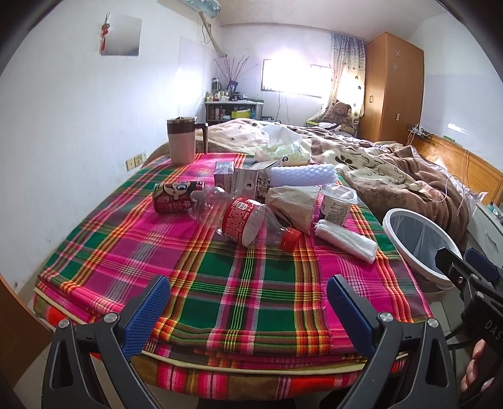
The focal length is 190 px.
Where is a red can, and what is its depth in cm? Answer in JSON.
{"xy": [173, 198], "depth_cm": 29.2}
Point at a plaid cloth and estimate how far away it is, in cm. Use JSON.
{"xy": [245, 282], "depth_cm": 20.9}
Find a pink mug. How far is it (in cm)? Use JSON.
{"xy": [182, 141], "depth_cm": 48.2}
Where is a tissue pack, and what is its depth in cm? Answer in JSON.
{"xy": [282, 151], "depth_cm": 48.4}
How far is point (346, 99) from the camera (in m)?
2.08
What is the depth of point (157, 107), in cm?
139.5
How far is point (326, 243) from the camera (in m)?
0.27
